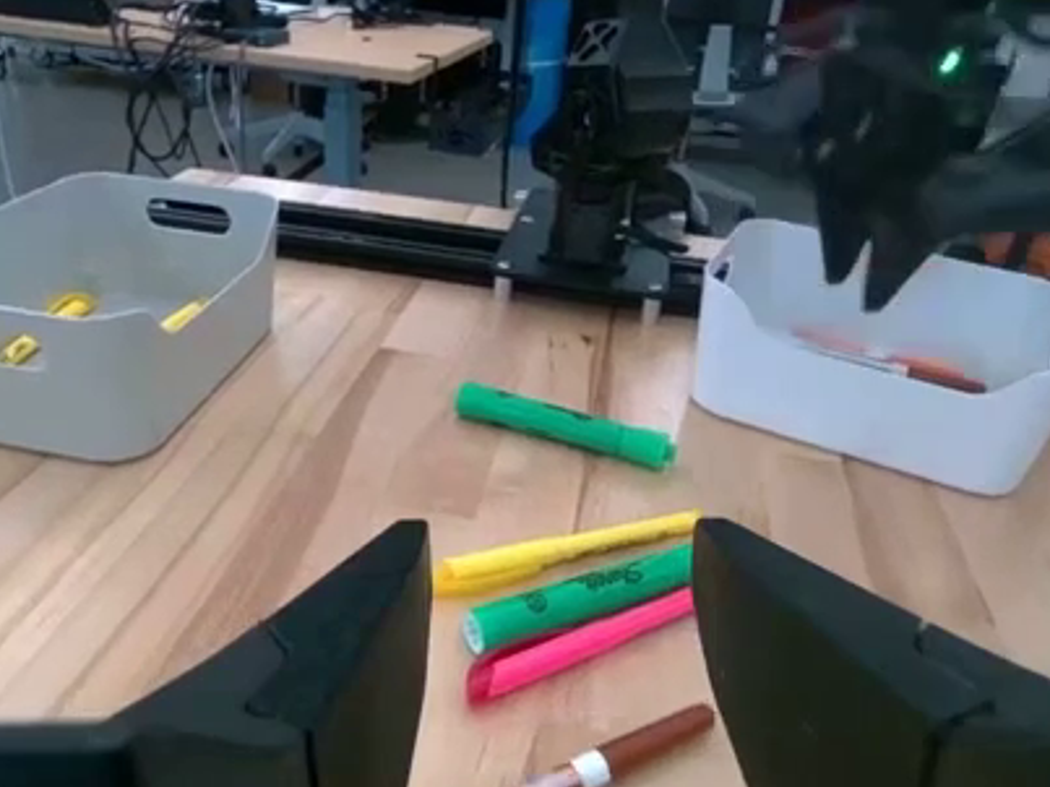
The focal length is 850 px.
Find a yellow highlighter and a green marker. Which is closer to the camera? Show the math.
Yellow highlighter: pixel (475, 574), depth ≈ 35.5 cm
Green marker: pixel (644, 446), depth ≈ 43.6 cm
Comparison: 35.5 < 43.6
Closer: yellow highlighter
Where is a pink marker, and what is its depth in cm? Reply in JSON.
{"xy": [545, 658], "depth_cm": 31.2}
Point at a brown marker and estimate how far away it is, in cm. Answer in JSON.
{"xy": [608, 762], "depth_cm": 27.6}
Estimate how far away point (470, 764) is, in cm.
28.3
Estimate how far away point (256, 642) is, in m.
0.073
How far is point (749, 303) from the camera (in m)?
0.585
